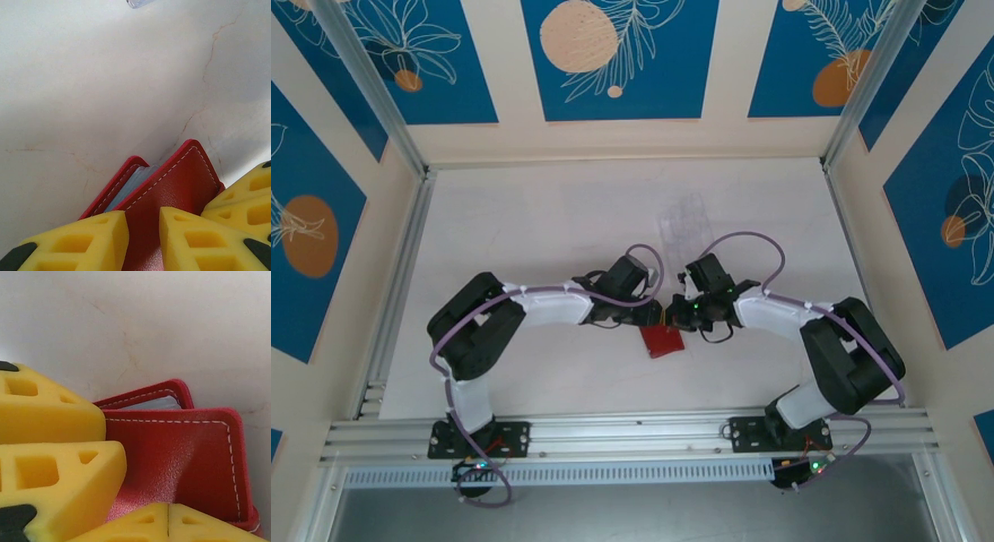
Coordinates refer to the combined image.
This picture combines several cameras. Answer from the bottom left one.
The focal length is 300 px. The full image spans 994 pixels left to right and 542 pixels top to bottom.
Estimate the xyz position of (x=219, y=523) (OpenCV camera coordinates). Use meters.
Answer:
(0.022, 0.030, 0.075)

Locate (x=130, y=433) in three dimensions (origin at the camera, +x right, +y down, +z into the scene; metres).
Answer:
(-0.002, 0.009, 0.104)

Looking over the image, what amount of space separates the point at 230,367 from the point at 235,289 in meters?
0.02

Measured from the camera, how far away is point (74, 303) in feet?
0.42

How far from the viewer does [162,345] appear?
4.15 inches

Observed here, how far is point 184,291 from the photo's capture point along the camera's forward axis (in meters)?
0.10

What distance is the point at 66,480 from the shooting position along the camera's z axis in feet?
0.25

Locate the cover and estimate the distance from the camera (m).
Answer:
(182, 456), 0.091 m

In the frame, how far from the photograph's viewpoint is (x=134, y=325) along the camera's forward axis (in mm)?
111

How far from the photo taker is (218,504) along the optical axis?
0.09m

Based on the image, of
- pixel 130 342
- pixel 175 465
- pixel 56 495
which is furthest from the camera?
pixel 130 342

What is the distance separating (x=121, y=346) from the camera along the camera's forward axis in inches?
4.61

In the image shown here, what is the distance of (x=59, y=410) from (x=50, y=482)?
0.03 m

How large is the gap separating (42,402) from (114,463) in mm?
31

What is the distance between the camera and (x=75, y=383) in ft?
0.46

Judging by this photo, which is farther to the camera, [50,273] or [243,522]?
[50,273]

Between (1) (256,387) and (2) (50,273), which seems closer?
(1) (256,387)

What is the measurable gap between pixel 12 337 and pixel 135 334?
0.264 ft
